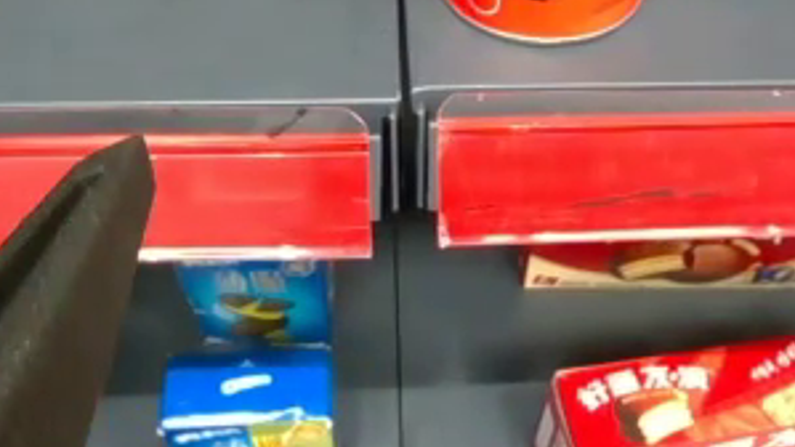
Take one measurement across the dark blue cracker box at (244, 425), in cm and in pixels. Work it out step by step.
Real size: about 9.5 cm
Opposite edges: (160, 431), (330, 419)
Apparent size = sqrt((330 - 160)^2 + (431 - 419)^2) = 170 px
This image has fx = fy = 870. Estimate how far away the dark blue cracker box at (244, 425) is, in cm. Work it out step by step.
Distance = focal length * real size / apparent size = 870 * 9.5 / 170 = 48.6 cm
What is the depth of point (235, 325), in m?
0.607
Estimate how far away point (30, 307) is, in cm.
9.0
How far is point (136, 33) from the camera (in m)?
0.273
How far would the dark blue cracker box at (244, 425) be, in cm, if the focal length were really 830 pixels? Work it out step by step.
Distance = focal length * real size / apparent size = 830 * 9.5 / 170 = 46.4 cm
